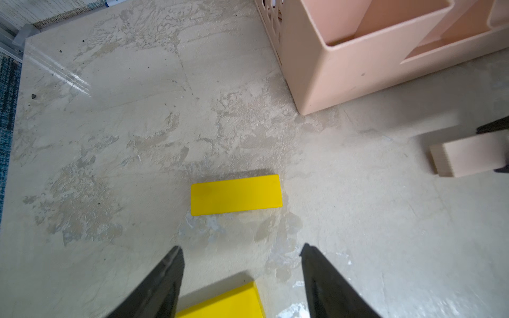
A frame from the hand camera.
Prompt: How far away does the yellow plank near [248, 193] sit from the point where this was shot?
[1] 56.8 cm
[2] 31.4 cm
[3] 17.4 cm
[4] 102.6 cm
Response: 3

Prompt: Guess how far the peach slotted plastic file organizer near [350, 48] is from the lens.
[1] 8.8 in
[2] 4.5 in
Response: 2

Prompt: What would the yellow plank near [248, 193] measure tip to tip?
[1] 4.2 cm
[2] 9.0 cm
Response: 2

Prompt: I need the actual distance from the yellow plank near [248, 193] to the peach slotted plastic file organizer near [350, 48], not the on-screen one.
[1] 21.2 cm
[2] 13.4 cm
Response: 2

